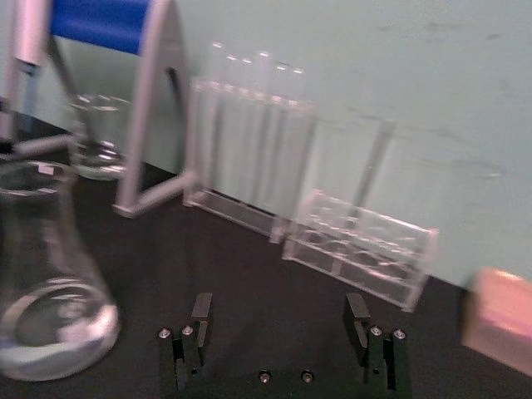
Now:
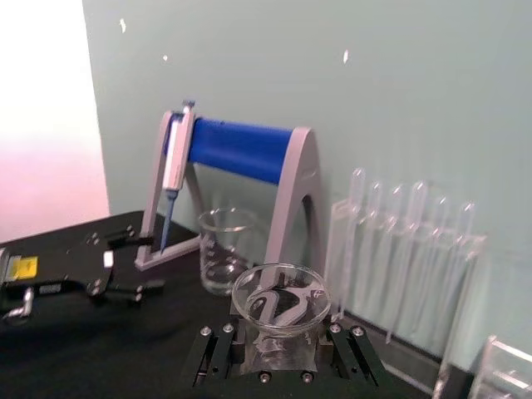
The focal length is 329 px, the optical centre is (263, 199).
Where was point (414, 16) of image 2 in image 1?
out of view
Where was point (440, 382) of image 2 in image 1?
[279, 225]
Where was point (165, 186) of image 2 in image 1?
[17, 57]
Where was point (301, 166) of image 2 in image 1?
[161, 33]
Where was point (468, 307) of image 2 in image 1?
[305, 169]
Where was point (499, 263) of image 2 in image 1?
[326, 128]
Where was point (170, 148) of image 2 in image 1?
[21, 13]
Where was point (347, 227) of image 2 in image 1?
[208, 99]
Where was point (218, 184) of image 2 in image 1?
[90, 74]
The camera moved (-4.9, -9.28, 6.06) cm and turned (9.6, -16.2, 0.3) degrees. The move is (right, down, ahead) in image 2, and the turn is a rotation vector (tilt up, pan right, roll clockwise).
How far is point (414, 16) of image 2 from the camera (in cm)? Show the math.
In image 1: out of view, so can't triangulate
Estimated depth: about 35.2 cm
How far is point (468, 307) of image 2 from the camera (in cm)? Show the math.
In image 1: (305, 169)
Lens distortion: small
Without the rotation = (305, 169) rotated by (-9.6, 16.2, -0.3) degrees = (406, 224)
Shift in y = 224 - 307 = -83 px
Pixels from centre = 224 - 199 = 25 px
Depth = (focal length * move down - pixels from centre * move ahead) / shift = (329 * (-9.28) - 25 * 6.06) / (-83) = (-3053.12 - 151.5) / (-83) = -3204.62 / (-83) = 38.6 cm
